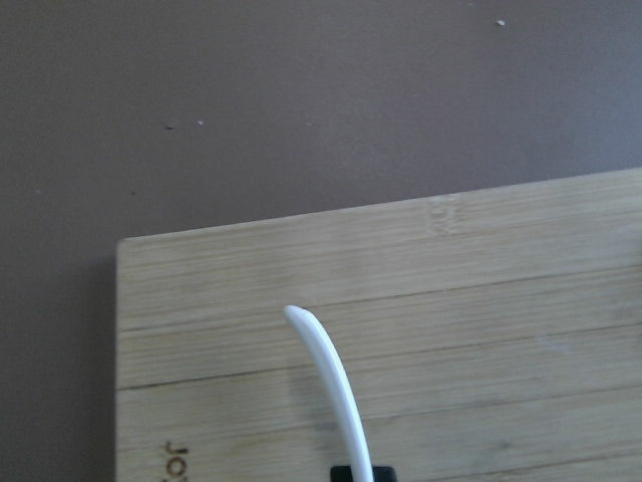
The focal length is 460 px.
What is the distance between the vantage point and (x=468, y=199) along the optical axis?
0.199 m

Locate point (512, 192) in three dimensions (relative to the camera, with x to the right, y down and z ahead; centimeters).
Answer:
(8.2, -2.0, 19.9)

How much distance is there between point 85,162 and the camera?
9.26 inches

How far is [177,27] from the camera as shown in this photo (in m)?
0.257

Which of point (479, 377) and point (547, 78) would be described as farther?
point (547, 78)

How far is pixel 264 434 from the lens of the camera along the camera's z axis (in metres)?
0.175

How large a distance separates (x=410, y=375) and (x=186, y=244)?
0.108m

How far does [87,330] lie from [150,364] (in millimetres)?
44

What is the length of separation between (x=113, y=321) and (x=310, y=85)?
5.90 inches

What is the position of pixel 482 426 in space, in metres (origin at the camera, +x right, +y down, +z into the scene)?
(0.059, 0.069, 0.171)

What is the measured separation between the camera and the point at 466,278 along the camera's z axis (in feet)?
0.616

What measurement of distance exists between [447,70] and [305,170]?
0.298 ft

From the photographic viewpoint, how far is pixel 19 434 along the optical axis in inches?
7.76

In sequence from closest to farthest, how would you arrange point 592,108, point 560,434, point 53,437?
1. point 560,434
2. point 53,437
3. point 592,108

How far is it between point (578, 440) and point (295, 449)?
0.103 m

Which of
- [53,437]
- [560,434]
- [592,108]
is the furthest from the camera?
[592,108]

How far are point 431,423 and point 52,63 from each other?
265mm

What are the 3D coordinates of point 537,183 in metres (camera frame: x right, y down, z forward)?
(0.093, -0.024, 0.200)

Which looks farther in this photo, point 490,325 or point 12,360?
point 12,360

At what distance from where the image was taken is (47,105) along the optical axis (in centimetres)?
24.7

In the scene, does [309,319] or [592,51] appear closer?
[309,319]

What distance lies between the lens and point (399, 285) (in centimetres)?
18.9

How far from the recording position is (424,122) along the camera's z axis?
230mm
